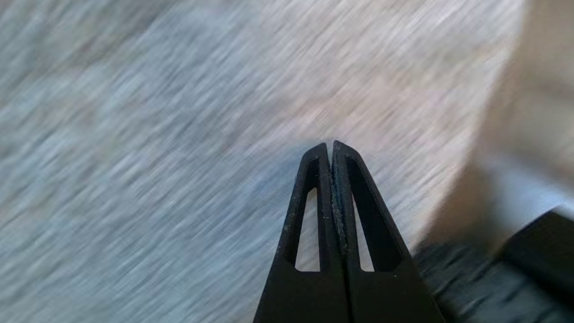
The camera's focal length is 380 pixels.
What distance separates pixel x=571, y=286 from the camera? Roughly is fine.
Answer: Approx. 13 inches.
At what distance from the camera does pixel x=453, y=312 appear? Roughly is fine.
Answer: Approx. 11 inches.
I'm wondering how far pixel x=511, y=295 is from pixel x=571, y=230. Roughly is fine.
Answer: Approx. 7 inches.
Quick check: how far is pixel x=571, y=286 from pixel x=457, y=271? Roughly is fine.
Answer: Approx. 5 inches.
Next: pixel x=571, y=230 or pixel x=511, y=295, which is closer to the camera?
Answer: Pixel x=511, y=295.
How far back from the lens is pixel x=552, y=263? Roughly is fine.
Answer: Approx. 14 inches.
